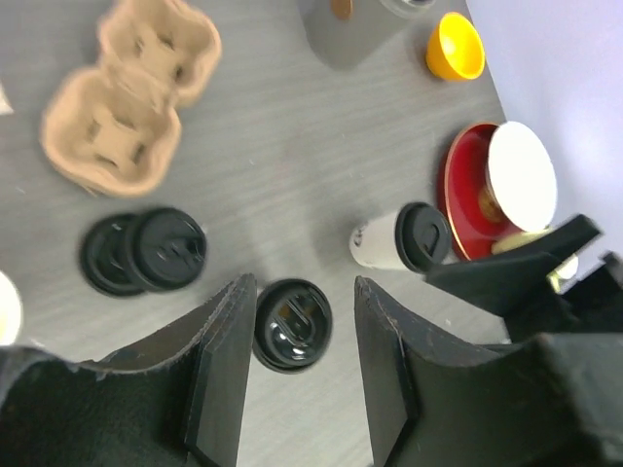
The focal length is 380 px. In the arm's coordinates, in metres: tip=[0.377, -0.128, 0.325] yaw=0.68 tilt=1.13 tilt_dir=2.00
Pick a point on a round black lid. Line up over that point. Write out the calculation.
Round black lid: at (100, 265)
Spot straight below the gripper: (170, 299)
Offset right in the image ≈ -0.070 m
Offset up in the image ≈ 0.031 m
Image right, in the arm's axes = (cos(yaw), sin(yaw)) = (cos(0.68), sin(0.68)) = (0.778, 0.629)
Image up, in the arm's axes = (-sin(yaw), cos(yaw)) = (-0.629, 0.778)
Move = offset right × image right + offset up × image up = -0.070 × (0.778, 0.629) + 0.031 × (-0.629, 0.778) = (-0.074, -0.020) m
Goal = tip + move = (0.377, -0.128) + (-0.074, -0.020) = (0.303, -0.148) m
Length of the move = √((-0.074)² + (-0.020)²) = 0.077 m
Lined up to begin with (within 0.02 m)? 0.077 ≥ 0.02, so no
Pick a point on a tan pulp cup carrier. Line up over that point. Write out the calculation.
Tan pulp cup carrier: at (111, 126)
Spot straight below the gripper: (170, 299)
Offset right in the image ≈ -0.074 m
Offset up in the image ≈ 0.171 m
Image right, in the arm's axes = (cos(yaw), sin(yaw)) = (cos(0.68), sin(0.68)) = (0.778, 0.629)
Image up, in the arm's axes = (-sin(yaw), cos(yaw)) = (-0.629, 0.778)
Move = offset right × image right + offset up × image up = -0.074 × (0.778, 0.629) + 0.171 × (-0.629, 0.778) = (-0.165, 0.086) m
Goal = tip + move = (0.377, -0.128) + (-0.165, 0.086) = (0.212, -0.042) m
Length of the move = √((-0.165)² + 0.086²) = 0.186 m
Lined up to begin with (within 0.02 m)? 0.186 ≥ 0.02, so no
